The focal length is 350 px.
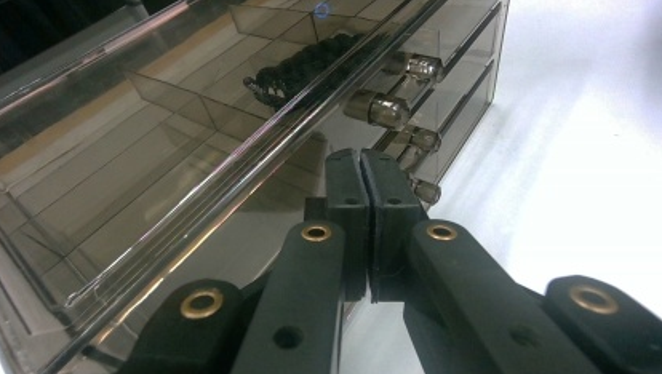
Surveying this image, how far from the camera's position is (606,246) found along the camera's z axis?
0.154 metres

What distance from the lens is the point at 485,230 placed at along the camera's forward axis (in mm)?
170

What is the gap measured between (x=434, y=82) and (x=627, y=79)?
0.189 meters

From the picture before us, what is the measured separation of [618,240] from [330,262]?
15.9 cm

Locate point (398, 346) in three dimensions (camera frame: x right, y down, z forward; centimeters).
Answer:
(2.8, 6.6, 14.4)

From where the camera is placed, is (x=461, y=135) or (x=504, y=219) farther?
(x=461, y=135)

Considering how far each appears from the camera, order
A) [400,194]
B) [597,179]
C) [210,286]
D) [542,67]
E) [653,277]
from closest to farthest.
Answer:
[210,286] < [400,194] < [653,277] < [597,179] < [542,67]

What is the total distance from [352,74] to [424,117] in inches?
2.48

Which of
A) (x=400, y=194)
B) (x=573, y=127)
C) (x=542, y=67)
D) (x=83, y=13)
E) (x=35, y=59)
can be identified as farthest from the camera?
(x=83, y=13)

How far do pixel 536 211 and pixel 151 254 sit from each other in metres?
0.174

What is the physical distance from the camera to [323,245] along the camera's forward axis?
6.9 centimetres

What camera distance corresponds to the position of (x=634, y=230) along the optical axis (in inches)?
6.16

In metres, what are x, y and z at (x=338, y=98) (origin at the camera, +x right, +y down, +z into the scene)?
(0.002, -0.022, 0.086)

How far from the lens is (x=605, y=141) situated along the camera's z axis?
0.630ft

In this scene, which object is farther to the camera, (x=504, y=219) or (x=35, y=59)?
(x=35, y=59)

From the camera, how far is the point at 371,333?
14.9 centimetres

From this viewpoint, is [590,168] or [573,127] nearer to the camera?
[590,168]

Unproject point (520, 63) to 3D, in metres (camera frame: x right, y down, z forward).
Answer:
(0.140, -0.092, 0.253)

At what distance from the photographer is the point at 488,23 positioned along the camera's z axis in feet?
0.564

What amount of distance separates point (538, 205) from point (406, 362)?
0.102 metres

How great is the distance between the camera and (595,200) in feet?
0.557

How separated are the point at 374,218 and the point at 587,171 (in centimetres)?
16.3

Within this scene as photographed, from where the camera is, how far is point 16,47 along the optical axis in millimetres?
1458
